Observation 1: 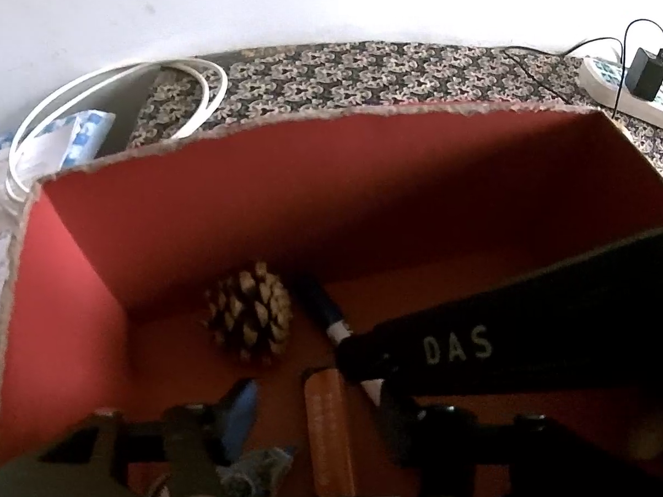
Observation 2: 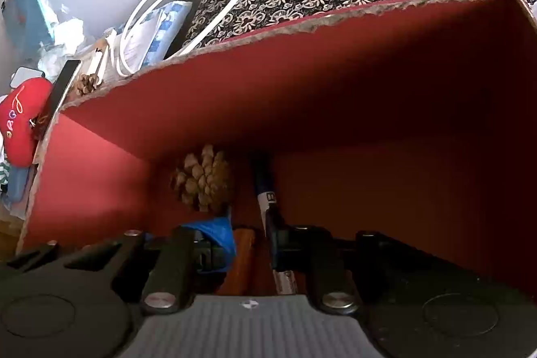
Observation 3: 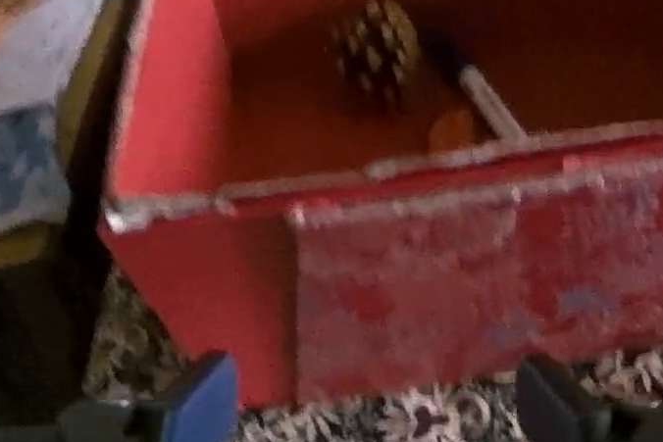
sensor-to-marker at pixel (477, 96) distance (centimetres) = 35
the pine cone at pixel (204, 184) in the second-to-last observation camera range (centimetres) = 20
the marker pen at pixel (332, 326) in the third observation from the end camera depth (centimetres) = 22
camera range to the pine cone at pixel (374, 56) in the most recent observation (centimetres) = 33
